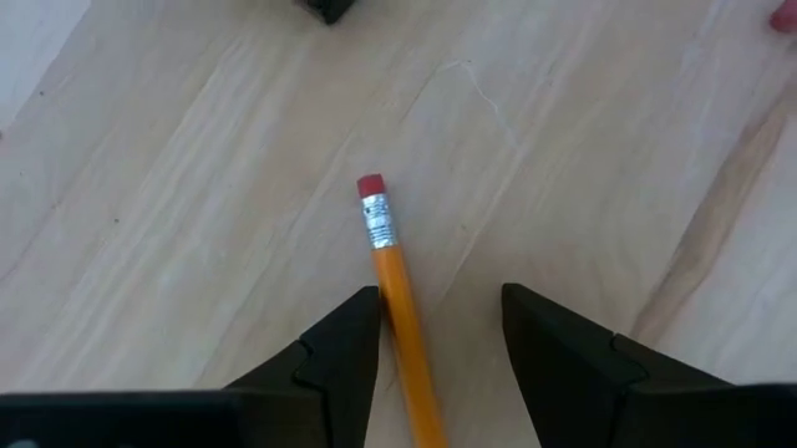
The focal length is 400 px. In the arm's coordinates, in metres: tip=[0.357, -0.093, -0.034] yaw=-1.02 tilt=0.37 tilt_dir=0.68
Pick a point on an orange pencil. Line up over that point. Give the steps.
Orange pencil: at (396, 286)
Where the gripper would land: (439, 298)
Offset right in the image ≈ -0.010 m
Offset up in the image ≈ 0.006 m
Image right, in the arm's axes = (cos(yaw), sin(yaw)) = (cos(-1.02), sin(-1.02)) = (0.523, -0.852)
Image up, in the arm's axes = (-sin(yaw), cos(yaw)) = (0.852, 0.523)
Move = offset right × image right + offset up × image up = -0.010 × (0.523, -0.852) + 0.006 × (0.852, 0.523) = (0.000, 0.012) m
Target = tip + move = (0.357, -0.093) + (0.000, 0.012) = (0.357, -0.081) m
Distance to move = √(0.000² + 0.012²) = 0.012 m
Lined up to begin with (within 0.02 m)? 0.012 < 0.02, so yes
